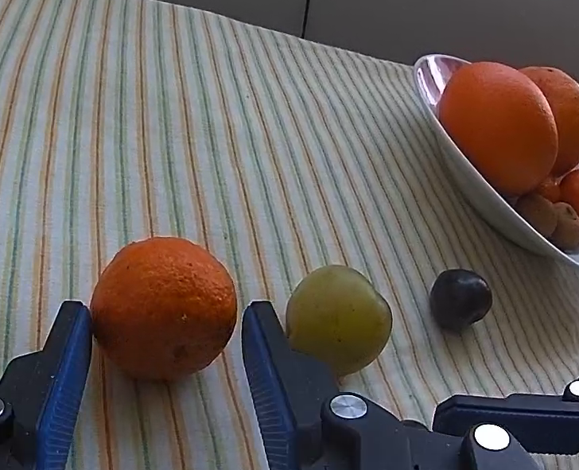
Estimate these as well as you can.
Operator: What's the distance from my viewpoint to the surface at (551, 125) in centimeters?
Robot: 23.2
Operator: What's the distance from my viewpoint to the surface at (79, 330) in centimeters?
Robot: 10.3
Operator: What's the distance from my viewpoint to the surface at (194, 47) in centimeters?
Robot: 24.2
Operator: What's the distance from my viewpoint to the surface at (531, 26) in centimeters?
Robot: 58.0
Operator: What's the distance from my viewpoint to the surface at (40, 153) in centimeters?
Robot: 16.0
